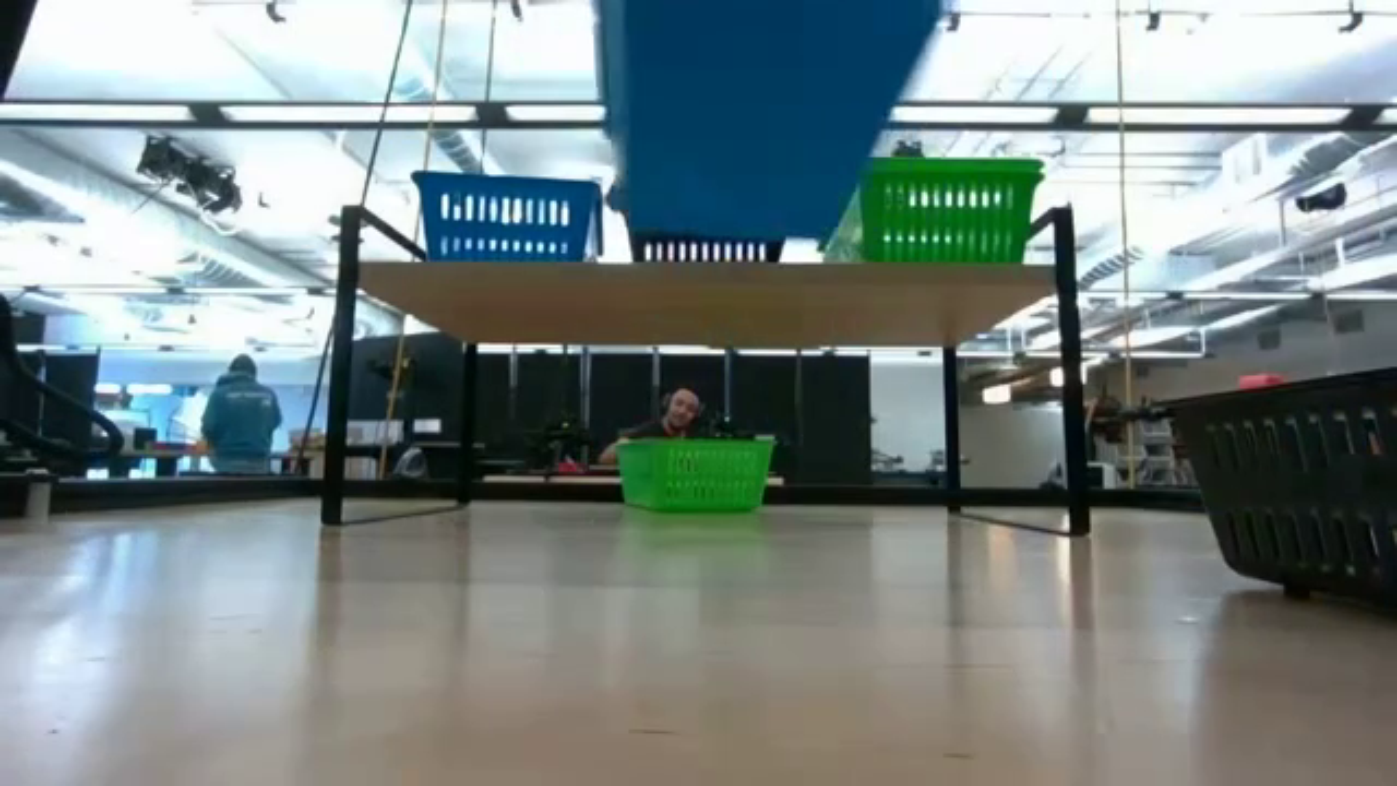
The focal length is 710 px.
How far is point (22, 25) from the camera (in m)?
0.34
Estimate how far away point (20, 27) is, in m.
0.34
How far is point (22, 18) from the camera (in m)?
0.34
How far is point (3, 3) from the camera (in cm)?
33.2
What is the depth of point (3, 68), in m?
0.34
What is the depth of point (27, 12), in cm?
33.9
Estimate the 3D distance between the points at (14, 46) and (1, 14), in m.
0.01
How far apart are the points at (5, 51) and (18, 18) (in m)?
0.02
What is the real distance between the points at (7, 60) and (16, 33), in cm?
1.4
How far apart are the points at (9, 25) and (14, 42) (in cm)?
0.8
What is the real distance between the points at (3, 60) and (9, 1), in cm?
2.8
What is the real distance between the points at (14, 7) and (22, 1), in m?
0.005
